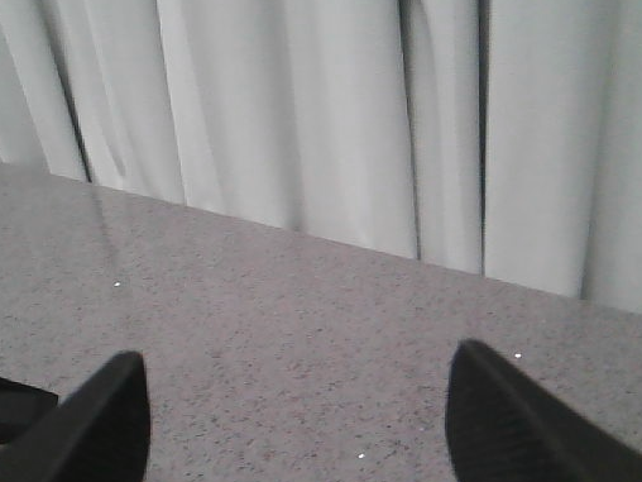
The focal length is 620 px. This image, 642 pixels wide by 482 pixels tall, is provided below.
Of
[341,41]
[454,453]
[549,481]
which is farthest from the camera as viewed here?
[341,41]

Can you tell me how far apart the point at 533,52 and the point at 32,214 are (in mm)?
719

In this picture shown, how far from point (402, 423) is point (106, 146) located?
0.670 m

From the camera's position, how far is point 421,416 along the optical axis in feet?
1.591

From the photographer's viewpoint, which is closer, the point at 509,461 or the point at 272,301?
the point at 509,461

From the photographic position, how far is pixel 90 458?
0.085m

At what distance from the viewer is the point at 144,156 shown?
87.2 cm

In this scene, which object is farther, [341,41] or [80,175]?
[80,175]

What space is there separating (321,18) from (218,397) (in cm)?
39.2

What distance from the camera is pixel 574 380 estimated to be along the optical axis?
1.663 ft

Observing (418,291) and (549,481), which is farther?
(418,291)

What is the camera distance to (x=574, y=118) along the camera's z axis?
53.7 centimetres

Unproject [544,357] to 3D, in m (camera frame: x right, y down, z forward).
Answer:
(0.187, 0.098, 0.534)

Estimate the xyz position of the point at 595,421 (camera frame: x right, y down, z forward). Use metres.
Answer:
(0.201, 0.132, 0.468)

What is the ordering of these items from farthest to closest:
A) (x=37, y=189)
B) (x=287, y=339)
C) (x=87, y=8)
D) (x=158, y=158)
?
(x=37, y=189)
(x=158, y=158)
(x=87, y=8)
(x=287, y=339)

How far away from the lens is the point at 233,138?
30.12 inches

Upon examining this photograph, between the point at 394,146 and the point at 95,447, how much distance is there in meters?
0.588

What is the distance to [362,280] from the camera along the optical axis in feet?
2.177

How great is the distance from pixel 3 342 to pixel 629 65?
63.6cm

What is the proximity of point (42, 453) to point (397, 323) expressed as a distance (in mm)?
528

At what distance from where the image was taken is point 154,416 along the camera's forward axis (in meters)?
0.509

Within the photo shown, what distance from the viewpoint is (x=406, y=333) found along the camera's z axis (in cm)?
57.8

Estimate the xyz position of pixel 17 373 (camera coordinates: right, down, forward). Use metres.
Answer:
(-0.283, 0.124, 0.575)
